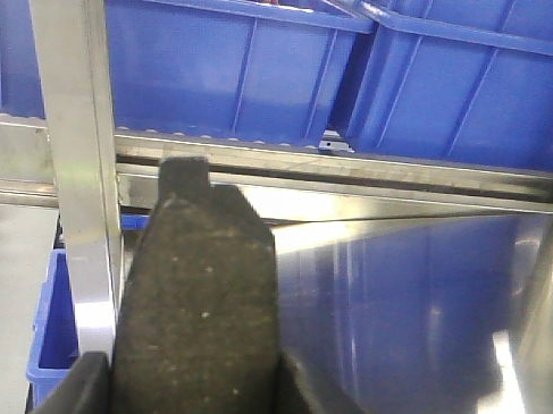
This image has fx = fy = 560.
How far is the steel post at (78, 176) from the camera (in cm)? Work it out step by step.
Real size ~ 6.2 cm
Opposite edges: (54, 179), (114, 174)
Size in the image = sqrt((114 - 54)**2 + (179 - 174)**2) = 60 px
Depth = focal length * real size / size in the image = 560 * 6.2 / 60 = 57.9 cm
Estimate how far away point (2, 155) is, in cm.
61.6
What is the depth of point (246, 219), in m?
0.110
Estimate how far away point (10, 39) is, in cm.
61.4
